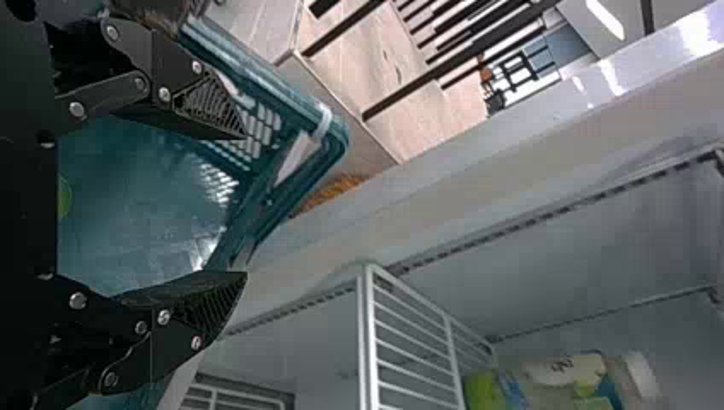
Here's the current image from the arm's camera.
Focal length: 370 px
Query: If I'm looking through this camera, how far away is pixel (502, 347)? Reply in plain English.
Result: I'd estimate 55.7 centimetres.
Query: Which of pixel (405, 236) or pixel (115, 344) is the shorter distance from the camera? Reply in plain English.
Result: Pixel (115, 344) is the nearer one.
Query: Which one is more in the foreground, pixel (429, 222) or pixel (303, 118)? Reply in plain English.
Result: Pixel (303, 118) is in front.
